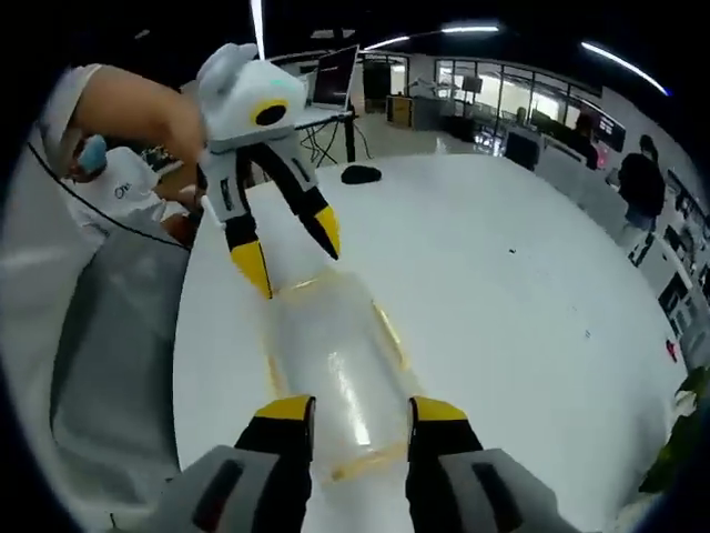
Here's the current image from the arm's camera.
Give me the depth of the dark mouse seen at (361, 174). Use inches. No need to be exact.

21

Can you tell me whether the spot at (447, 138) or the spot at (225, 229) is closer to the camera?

spot at (225, 229)

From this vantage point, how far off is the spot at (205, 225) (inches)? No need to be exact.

19

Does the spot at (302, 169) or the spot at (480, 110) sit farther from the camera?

spot at (480, 110)

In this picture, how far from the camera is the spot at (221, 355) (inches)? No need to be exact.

10

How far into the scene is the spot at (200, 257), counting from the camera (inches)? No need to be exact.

16

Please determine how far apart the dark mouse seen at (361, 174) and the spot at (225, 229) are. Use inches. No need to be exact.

18

